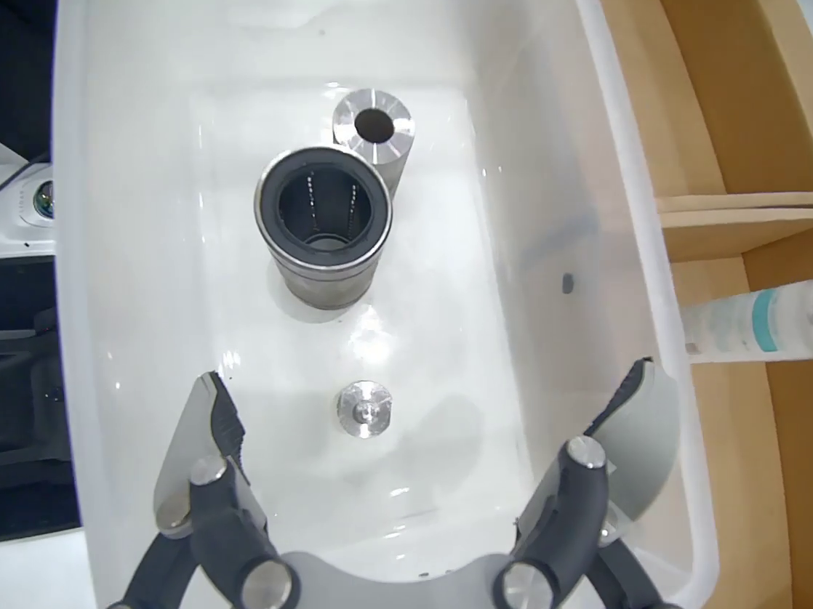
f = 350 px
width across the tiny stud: 3.0 centimeters
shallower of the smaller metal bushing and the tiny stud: the smaller metal bushing
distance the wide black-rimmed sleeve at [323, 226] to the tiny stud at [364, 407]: 9.9 centimeters
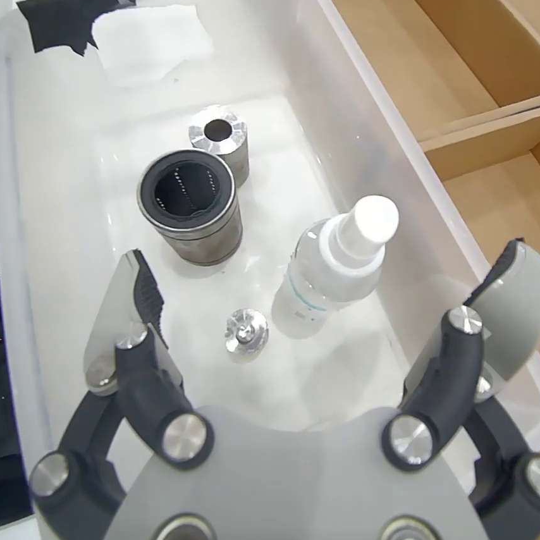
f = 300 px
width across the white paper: 4.7 centimeters
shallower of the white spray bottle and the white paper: the white spray bottle
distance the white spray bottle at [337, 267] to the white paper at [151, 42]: 19.8 centimeters
